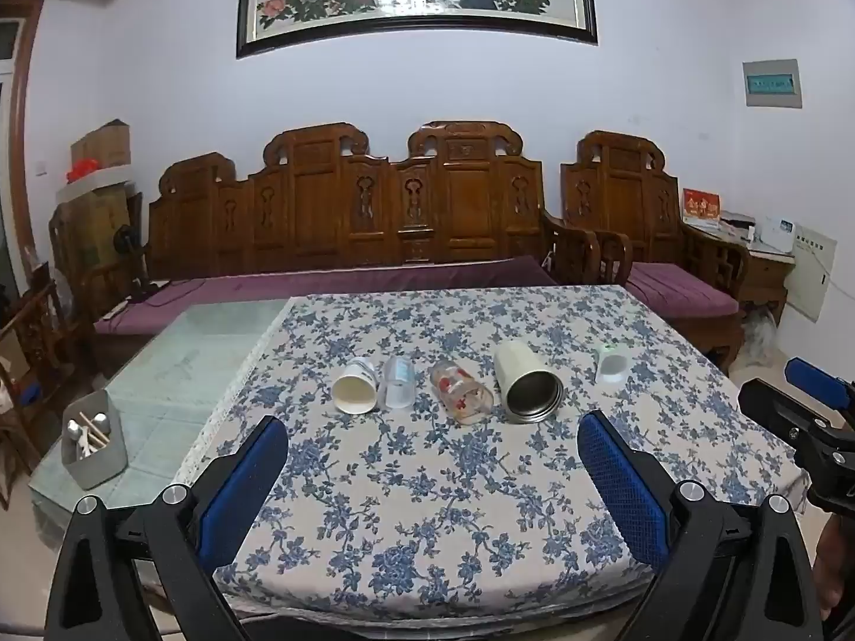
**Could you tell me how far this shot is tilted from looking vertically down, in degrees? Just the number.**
64

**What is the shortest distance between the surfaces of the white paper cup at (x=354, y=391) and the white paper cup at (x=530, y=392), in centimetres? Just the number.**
18.0

